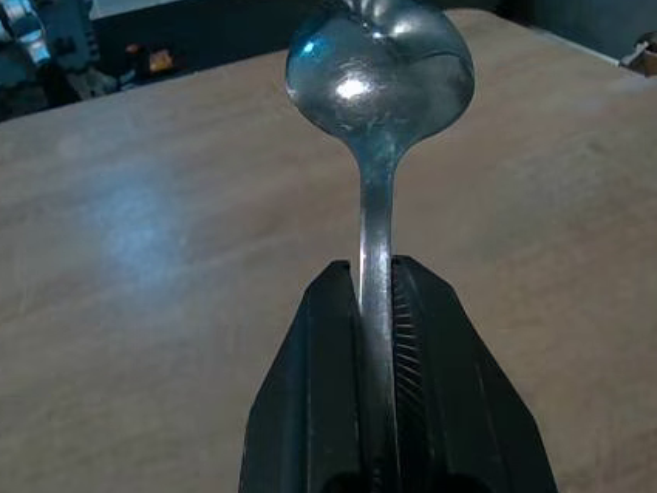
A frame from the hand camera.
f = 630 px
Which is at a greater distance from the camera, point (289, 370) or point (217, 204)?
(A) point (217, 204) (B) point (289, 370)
A
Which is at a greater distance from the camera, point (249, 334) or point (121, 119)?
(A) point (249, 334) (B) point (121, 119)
B
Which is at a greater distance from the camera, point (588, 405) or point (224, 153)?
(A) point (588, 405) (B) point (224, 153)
B
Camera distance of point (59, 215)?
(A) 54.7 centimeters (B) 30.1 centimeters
B
